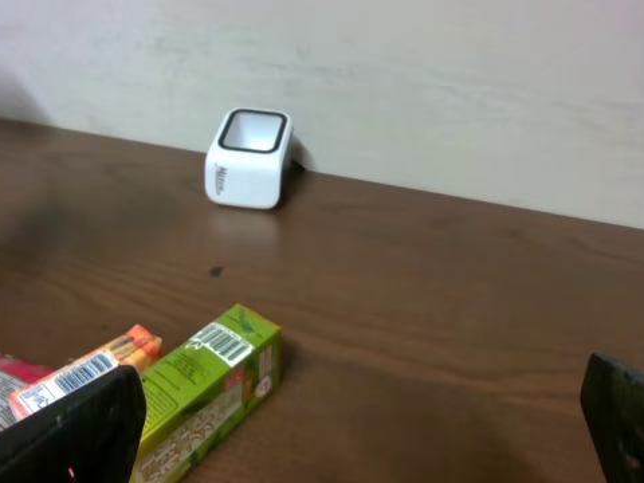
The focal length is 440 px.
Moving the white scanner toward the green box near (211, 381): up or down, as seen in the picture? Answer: down
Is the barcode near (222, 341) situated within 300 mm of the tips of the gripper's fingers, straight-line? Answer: yes
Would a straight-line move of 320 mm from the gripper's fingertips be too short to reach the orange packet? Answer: no
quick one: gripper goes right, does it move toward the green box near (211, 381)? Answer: no
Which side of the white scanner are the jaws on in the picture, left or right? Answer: right
